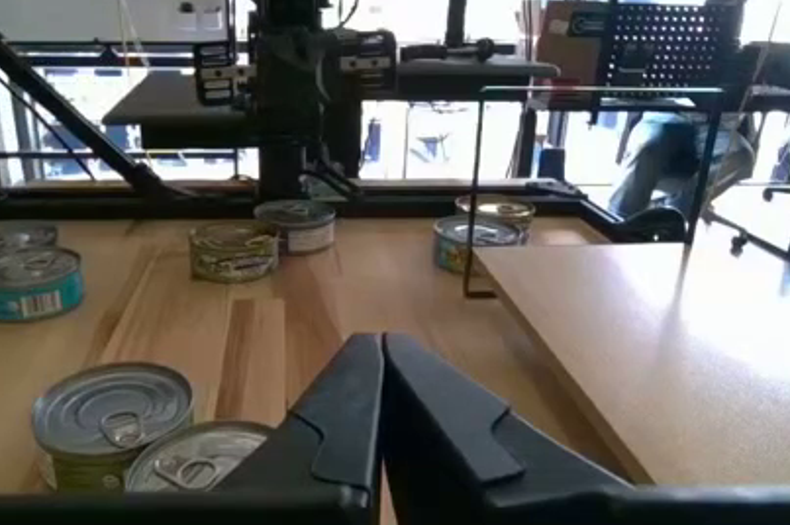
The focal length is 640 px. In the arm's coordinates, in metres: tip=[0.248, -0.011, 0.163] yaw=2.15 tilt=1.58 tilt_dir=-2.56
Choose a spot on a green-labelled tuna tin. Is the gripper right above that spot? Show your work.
Green-labelled tuna tin: at (120, 404)
Where the gripper would land: below the picture
Error right in the picture ~ -0.122 m
Error up in the picture ~ 0.205 m
Picture right, in the arm's axes = (cos(yaw), sin(yaw)) = (cos(2.15), sin(2.15)) = (-0.547, 0.837)
Picture up, in the arm's axes = (-sin(yaw), cos(yaw)) = (-0.837, -0.547)
Move = error right * picture right + error up * picture up = -0.122 * (-0.547, 0.837) + 0.205 * (-0.837, -0.547) = (-0.105, -0.214) m
New position = tip + move = (0.248, -0.011) + (-0.105, -0.214) = (0.143, -0.225) m
Distance to move = sqrt((-0.105)**2 + (-0.214)**2) = 0.238 m
Lined up (within 0.02 m)? 0.238 >= 0.02, so no
